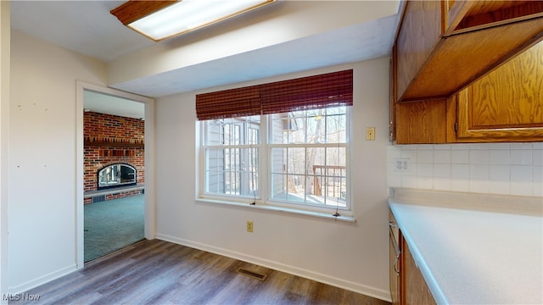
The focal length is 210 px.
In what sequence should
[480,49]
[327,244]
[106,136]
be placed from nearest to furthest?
[480,49] < [327,244] < [106,136]

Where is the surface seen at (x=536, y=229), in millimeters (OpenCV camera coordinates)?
(1311, 380, 1039)

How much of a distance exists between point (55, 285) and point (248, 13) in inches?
115

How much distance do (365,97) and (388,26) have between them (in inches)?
23.4

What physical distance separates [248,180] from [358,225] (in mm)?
1280

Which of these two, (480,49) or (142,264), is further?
(142,264)

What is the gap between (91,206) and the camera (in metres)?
4.70

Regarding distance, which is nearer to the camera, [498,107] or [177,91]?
[498,107]

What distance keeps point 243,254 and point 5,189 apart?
195 centimetres

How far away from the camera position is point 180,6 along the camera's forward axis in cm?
141

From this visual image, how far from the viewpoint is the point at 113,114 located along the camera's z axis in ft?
18.2

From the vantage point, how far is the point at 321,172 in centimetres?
211

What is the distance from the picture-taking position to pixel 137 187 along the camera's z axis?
19.7 ft

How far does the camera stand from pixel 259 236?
2.28 metres

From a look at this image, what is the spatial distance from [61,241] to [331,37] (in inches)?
122

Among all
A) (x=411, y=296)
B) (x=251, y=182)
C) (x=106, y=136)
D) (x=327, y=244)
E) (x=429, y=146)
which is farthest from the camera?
(x=106, y=136)

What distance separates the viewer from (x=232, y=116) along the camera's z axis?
246cm

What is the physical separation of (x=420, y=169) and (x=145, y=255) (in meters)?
2.97

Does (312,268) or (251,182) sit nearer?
(312,268)

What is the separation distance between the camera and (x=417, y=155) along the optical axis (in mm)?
1649

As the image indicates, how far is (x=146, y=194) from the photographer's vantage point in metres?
2.97

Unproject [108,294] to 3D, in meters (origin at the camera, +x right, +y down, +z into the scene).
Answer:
(-1.39, 1.21, 1.79)

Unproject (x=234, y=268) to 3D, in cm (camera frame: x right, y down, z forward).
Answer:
(-39, 122, 221)
